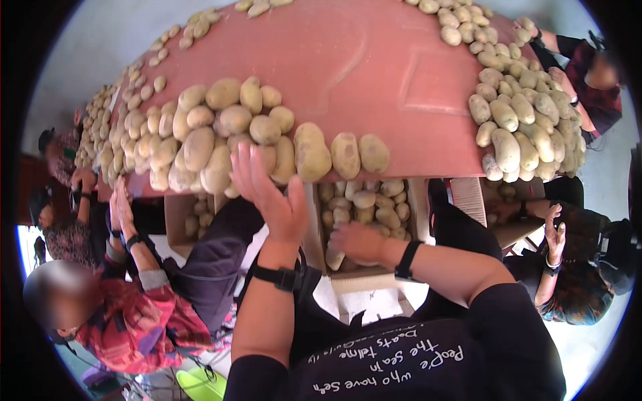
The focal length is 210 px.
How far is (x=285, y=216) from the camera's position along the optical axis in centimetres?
27.9

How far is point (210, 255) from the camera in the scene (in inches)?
19.01

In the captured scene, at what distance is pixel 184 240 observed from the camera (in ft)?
2.141

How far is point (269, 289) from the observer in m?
0.283

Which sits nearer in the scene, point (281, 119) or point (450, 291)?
point (450, 291)

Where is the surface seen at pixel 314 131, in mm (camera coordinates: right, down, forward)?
(-32, -117, 363)

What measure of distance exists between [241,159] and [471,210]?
0.657m

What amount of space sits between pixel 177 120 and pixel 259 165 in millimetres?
250

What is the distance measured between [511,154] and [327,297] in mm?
803

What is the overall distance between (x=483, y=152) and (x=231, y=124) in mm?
521

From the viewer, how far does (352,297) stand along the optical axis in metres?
0.774

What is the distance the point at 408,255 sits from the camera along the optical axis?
13.47 inches

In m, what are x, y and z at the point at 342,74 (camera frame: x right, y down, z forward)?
(0.023, -0.274, 0.408)

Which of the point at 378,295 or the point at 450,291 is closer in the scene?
the point at 450,291

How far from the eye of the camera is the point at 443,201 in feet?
2.395

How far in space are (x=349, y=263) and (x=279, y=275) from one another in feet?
0.942

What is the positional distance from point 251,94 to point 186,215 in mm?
629

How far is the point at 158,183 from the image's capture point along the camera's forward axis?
1.215ft

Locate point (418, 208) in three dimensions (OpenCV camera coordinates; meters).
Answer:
(0.247, 0.036, 0.550)

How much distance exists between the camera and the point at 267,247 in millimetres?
303
